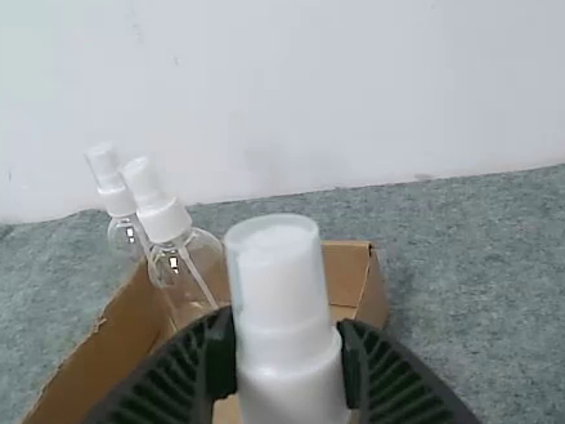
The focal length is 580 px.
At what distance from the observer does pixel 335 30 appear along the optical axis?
52.0 centimetres

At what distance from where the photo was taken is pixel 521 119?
54.3 centimetres

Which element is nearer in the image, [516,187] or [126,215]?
[126,215]

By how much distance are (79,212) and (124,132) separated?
0.473 feet

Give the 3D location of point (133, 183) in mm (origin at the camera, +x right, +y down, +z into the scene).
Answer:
(-89, -17, 355)

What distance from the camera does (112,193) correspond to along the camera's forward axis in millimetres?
363

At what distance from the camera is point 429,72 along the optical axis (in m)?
0.531

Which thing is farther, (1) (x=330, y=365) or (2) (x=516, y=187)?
(2) (x=516, y=187)

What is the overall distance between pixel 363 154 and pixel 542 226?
0.198 meters

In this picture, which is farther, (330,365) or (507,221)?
(507,221)

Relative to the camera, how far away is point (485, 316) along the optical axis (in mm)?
410

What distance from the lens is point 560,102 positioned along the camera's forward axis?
1.721ft

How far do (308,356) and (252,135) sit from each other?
0.503 meters

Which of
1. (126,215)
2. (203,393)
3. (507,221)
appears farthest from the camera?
(507,221)

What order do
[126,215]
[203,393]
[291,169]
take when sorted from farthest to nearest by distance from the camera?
[291,169] → [126,215] → [203,393]

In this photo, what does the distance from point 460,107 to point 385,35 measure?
10.2 cm

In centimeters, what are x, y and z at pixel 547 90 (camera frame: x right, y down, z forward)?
(24.4, -11.1, 52.1)

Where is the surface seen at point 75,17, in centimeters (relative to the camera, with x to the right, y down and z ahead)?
(-19.1, -18.0, 55.3)

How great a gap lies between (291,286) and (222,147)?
0.521m

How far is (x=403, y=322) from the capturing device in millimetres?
428

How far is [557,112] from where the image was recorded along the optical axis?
0.532 metres

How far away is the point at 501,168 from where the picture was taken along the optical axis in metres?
0.579

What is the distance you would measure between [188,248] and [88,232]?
1.071ft
